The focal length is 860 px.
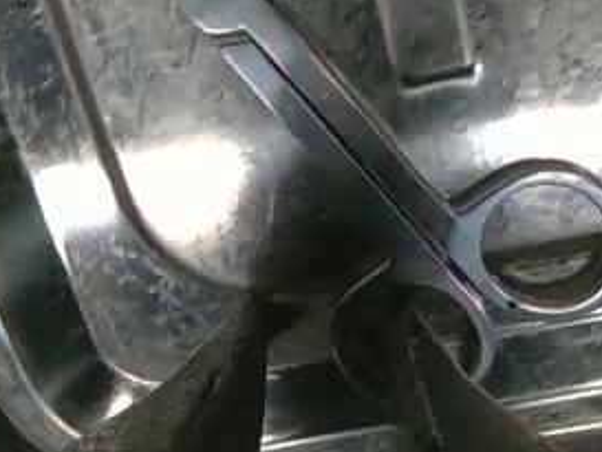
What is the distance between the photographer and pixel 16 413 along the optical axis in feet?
0.534

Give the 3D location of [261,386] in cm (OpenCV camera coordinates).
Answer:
(-0.6, 2.5, 13.8)

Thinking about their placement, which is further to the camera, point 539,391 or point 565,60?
point 539,391

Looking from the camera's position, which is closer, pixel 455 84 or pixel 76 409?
pixel 455 84

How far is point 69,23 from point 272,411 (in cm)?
7.6

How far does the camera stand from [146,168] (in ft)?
0.470

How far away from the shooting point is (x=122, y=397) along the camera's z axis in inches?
6.39

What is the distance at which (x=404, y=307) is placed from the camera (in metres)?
0.142

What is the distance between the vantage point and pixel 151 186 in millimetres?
144

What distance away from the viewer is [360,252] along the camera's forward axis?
0.473 ft

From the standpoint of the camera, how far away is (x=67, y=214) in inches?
5.86

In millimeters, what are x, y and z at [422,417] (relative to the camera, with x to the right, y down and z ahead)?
(14, 21, 97)

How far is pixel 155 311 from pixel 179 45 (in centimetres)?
4.8

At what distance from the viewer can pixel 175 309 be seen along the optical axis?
0.505ft

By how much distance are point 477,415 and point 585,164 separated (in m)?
0.055

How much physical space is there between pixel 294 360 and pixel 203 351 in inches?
1.39

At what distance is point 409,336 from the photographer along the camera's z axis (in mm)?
125

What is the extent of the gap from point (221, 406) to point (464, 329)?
5.8cm

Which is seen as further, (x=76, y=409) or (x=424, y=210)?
(x=76, y=409)

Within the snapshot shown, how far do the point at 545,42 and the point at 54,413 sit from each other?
0.109m

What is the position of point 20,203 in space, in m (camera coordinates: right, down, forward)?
(-0.047, -0.004, 0.149)
